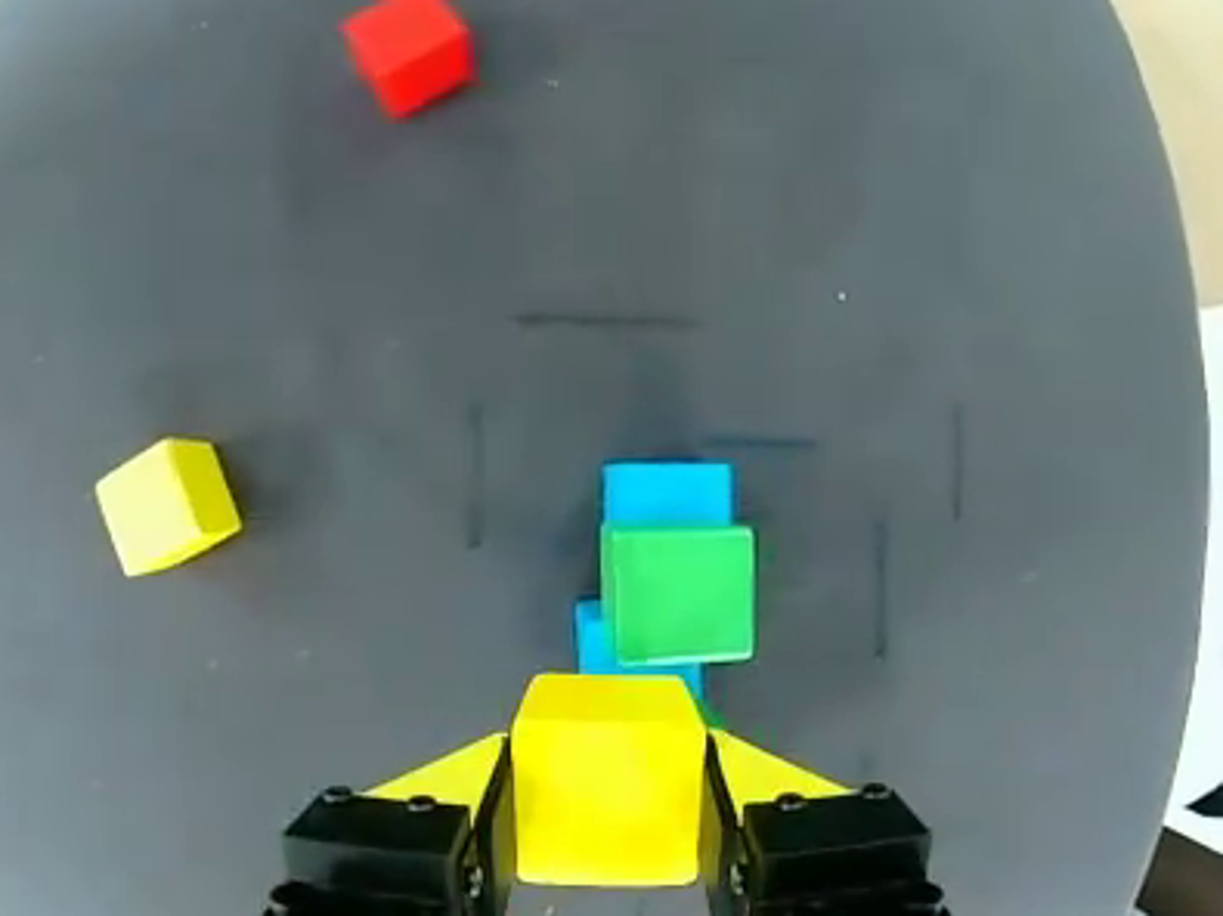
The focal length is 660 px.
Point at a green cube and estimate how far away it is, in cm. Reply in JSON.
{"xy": [676, 580], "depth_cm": 13.5}
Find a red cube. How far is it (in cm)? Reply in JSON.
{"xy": [407, 44], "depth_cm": 15.1}
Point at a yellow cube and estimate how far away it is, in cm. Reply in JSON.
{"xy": [165, 502], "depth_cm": 14.5}
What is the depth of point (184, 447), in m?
0.155
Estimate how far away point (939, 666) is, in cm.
20.8
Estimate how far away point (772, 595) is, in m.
0.199
